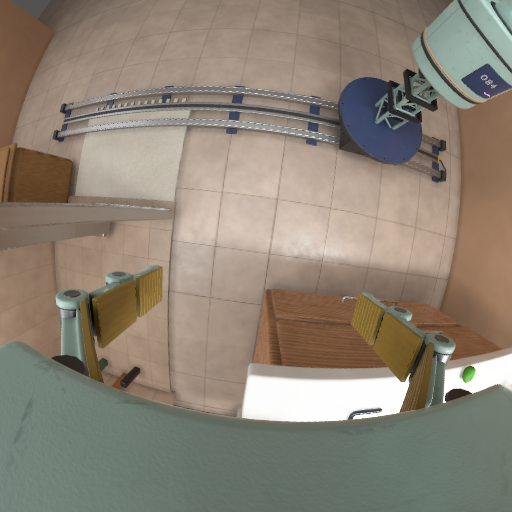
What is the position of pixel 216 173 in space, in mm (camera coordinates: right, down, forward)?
(-215, -449, 1190)

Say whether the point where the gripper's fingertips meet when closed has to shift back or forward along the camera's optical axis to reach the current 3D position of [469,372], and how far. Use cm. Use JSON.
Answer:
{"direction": "forward", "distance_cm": 19.0}

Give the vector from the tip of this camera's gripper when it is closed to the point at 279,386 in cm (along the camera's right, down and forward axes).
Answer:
(4.4, 22.6, 21.6)

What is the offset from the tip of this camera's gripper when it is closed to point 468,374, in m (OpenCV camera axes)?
(0.589, 0.294, 0.189)

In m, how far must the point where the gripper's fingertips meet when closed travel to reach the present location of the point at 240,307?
1.144

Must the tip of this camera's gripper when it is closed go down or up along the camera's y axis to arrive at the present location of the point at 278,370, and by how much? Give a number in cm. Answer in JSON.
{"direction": "down", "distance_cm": 20.2}

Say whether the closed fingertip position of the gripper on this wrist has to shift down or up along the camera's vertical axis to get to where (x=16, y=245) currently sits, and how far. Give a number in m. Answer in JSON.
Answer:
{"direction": "up", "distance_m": 0.076}

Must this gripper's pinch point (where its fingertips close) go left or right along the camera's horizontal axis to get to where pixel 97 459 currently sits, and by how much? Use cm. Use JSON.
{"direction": "left", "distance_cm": 2.1}

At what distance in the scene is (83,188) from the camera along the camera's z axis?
118.7 cm

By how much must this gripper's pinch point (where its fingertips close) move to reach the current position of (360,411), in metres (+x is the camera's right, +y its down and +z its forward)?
(0.242, 0.329, 0.222)

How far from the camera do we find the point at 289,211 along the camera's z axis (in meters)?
1.217

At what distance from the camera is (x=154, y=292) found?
7.08 inches

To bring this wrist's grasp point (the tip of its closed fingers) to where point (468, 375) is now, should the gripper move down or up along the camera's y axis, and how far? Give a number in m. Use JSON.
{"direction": "down", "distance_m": 0.297}

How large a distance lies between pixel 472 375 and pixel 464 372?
0.035 meters

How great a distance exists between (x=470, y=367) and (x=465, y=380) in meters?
0.040

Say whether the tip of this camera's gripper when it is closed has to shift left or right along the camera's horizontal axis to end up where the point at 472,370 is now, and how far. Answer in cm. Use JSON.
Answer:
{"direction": "right", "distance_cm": 60.4}

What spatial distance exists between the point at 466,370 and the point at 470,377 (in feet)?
0.102

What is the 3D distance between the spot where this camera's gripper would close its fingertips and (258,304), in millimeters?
1131

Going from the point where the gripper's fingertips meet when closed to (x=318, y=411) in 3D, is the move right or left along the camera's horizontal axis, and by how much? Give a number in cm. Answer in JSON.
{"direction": "right", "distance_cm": 13.7}

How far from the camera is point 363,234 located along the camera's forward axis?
122.8 centimetres
